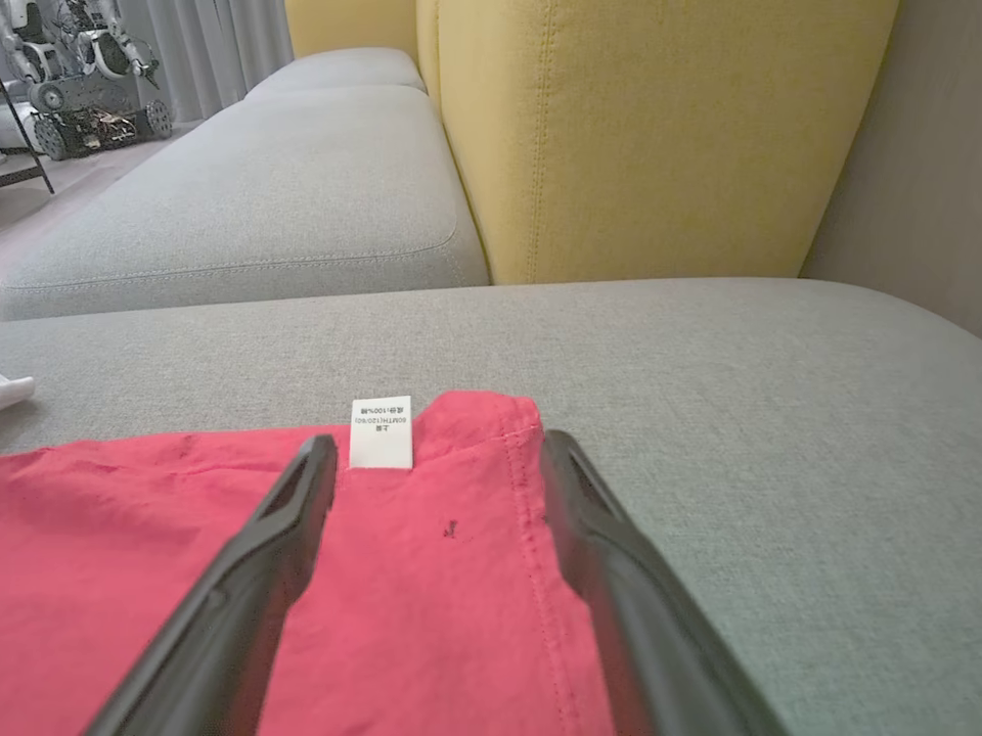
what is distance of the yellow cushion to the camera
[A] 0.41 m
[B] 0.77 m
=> [A]
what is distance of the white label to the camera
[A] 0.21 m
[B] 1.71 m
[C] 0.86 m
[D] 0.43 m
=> [A]
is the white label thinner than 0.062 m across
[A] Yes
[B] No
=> [A]
